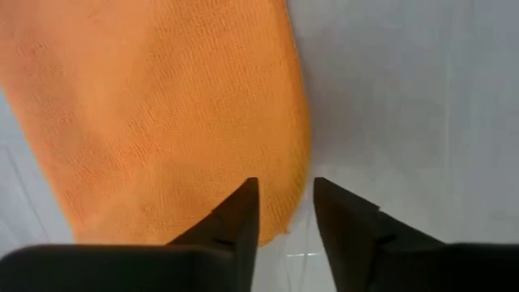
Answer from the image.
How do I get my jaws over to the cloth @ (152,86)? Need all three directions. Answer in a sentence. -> The fingertips need to go 68 millimeters left, 39 millimeters up and 44 millimeters forward.
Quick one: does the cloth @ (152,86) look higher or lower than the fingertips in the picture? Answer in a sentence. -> In the picture, the cloth @ (152,86) appears higher than the fingertips.
